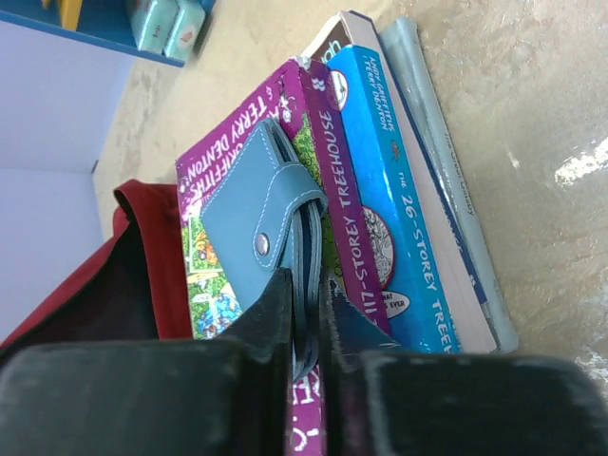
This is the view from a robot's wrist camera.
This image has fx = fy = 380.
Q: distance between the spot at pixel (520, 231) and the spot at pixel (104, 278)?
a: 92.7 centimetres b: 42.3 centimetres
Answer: b
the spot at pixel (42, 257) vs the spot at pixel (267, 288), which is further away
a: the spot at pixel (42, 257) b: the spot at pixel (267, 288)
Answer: a
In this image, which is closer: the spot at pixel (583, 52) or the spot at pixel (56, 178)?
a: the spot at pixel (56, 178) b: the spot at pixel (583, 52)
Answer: b
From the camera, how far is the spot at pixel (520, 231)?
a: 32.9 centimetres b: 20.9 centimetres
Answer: b
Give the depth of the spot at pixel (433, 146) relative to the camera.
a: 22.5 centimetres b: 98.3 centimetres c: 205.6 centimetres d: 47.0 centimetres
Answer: a
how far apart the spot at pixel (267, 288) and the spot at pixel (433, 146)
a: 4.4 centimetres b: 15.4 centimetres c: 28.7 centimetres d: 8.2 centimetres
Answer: b
